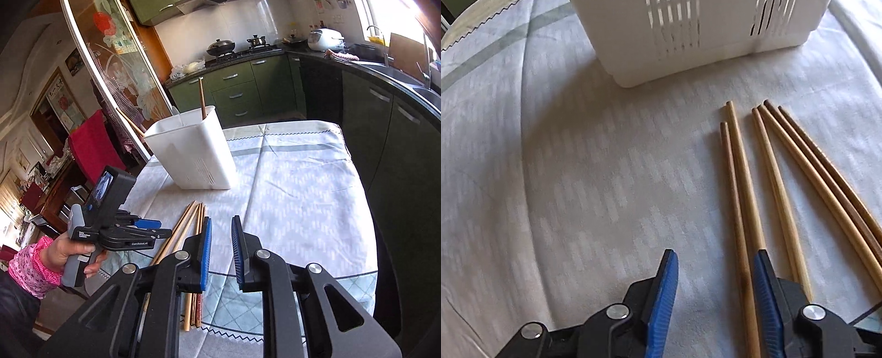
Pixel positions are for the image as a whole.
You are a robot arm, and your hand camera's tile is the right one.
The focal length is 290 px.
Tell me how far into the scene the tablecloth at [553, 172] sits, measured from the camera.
The camera is 0.160 m from the tablecloth at [553, 172].
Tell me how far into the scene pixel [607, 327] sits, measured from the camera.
The camera is 0.074 m from pixel [607, 327].
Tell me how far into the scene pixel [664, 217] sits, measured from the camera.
The camera is 0.143 m from pixel [664, 217].
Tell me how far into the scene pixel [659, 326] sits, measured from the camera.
The camera is 0.081 m from pixel [659, 326].
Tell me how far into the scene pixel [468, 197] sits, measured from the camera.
The camera is 0.168 m from pixel [468, 197].
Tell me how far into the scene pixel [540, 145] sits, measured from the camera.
The camera is 0.167 m from pixel [540, 145].
